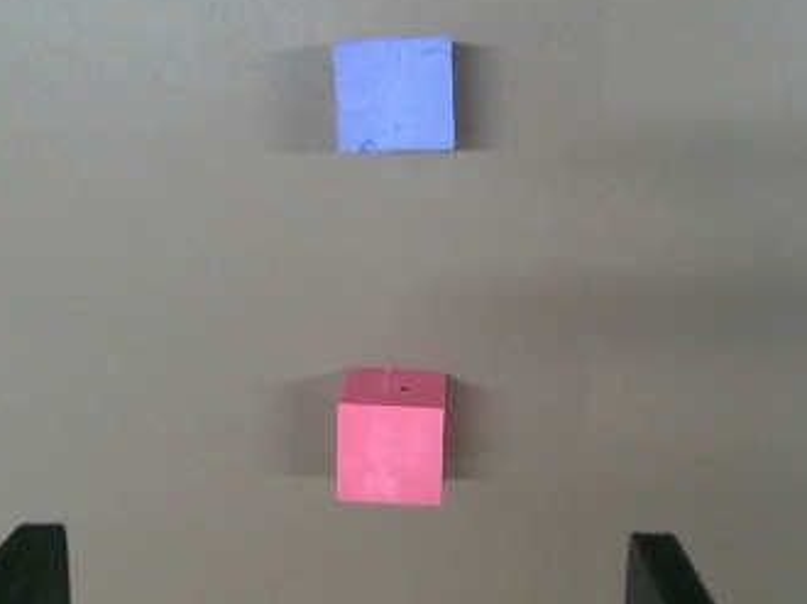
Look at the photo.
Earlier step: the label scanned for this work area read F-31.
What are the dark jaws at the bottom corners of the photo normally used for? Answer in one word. Gripping
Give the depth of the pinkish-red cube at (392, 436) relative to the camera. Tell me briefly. About 53.5 centimeters.
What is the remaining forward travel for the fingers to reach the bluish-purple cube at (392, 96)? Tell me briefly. 34.3 centimeters from the fingertips.
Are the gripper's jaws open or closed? The gripper's jaws are open.
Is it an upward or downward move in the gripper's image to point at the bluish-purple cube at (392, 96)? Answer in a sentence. Nudge it up.
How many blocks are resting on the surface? Two blocks
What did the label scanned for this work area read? The scanned label read F-31.
